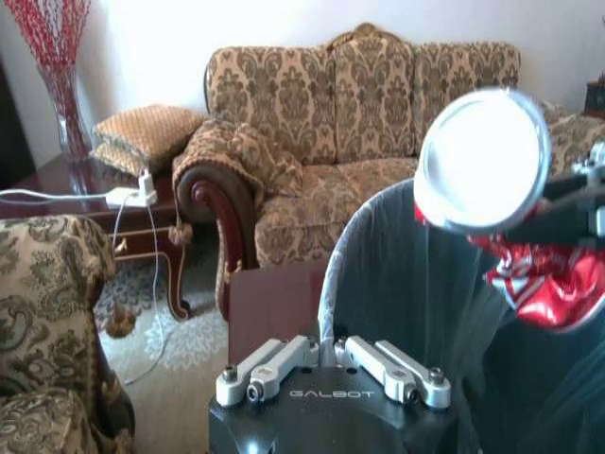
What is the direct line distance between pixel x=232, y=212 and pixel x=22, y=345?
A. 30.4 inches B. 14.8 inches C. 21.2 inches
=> A
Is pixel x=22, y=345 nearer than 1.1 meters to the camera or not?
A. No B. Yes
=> B
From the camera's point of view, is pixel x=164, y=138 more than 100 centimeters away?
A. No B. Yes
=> B
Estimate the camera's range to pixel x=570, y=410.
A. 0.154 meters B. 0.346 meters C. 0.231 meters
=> C
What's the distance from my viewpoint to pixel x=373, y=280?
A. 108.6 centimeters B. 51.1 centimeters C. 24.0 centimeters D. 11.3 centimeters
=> C
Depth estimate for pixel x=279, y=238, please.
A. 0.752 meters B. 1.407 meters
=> B
